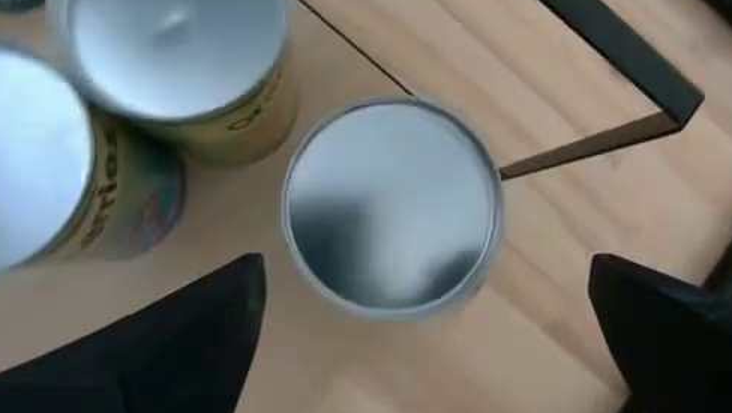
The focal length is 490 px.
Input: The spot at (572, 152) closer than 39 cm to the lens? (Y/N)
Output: Y.
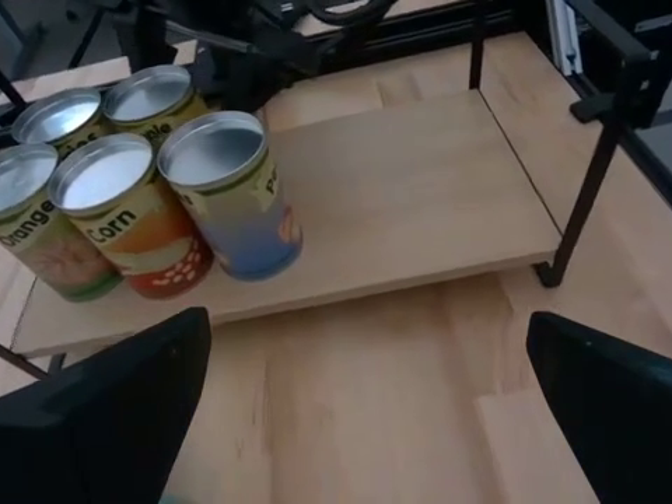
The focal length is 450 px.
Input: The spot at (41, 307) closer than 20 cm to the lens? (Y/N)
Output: N.
